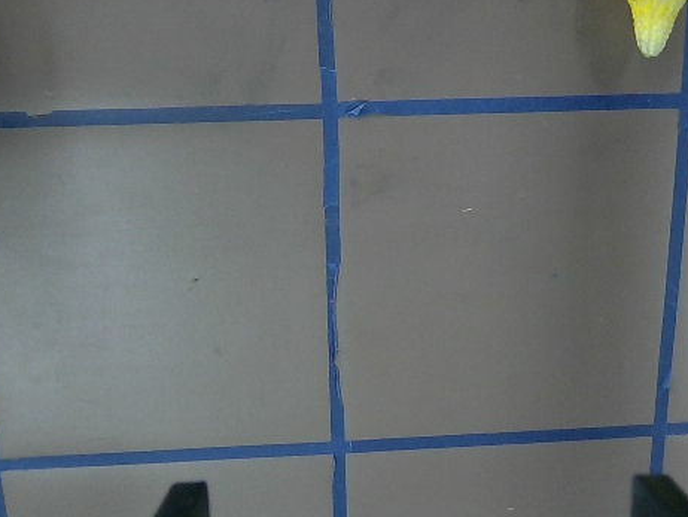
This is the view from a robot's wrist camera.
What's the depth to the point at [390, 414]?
about 19.7 inches
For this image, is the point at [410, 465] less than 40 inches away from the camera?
yep
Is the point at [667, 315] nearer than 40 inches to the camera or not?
yep
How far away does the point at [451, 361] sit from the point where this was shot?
about 19.3 inches
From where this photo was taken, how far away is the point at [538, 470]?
about 20.3 inches
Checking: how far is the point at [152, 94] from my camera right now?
about 17.2 inches
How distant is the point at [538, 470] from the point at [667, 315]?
about 5.8 inches
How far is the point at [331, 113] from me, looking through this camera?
about 17.5 inches
